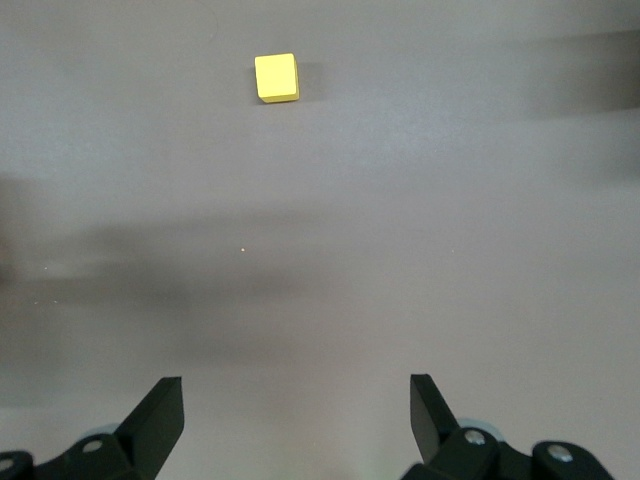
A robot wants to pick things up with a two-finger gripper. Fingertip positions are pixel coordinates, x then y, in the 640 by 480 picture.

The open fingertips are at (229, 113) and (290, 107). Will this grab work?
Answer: No

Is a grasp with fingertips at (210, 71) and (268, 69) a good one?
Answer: No

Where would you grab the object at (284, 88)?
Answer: [[253, 84], [305, 78]]

